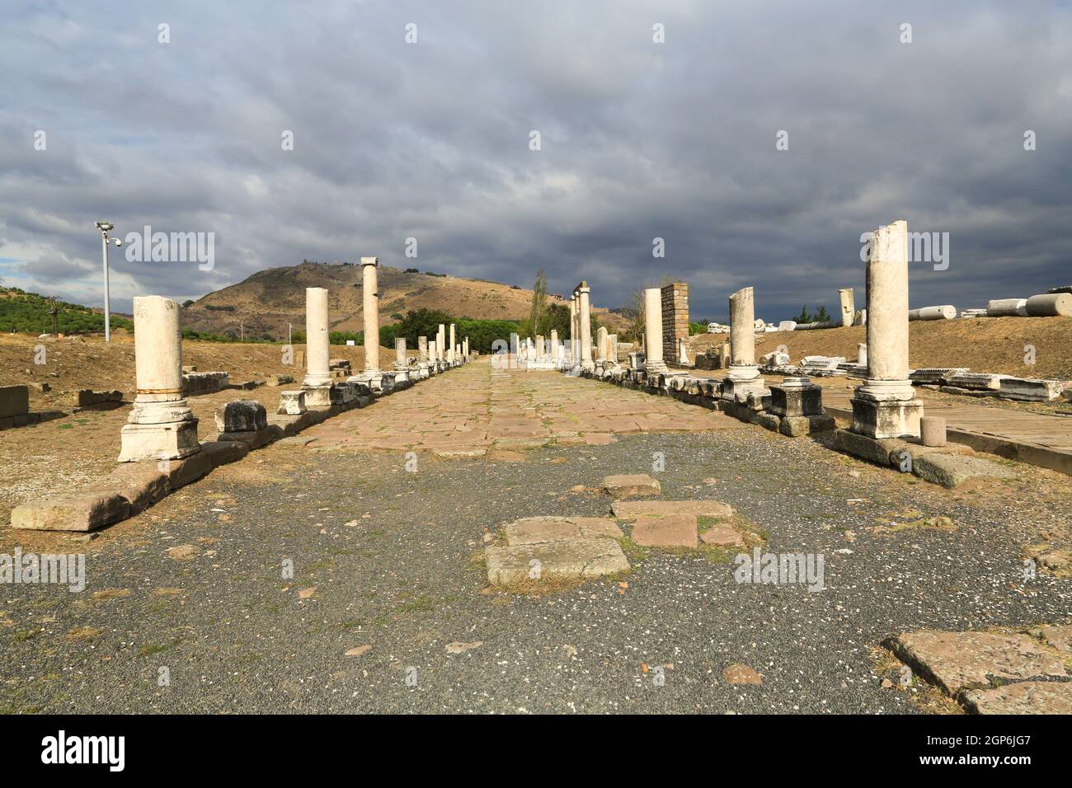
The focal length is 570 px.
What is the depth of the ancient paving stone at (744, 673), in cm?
223.0
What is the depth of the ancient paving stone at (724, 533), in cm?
368.0
